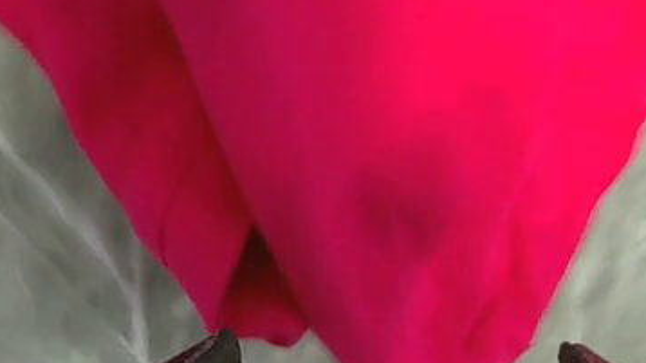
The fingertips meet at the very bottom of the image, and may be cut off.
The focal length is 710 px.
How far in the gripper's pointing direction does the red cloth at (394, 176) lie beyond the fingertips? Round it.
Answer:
0.05 meters
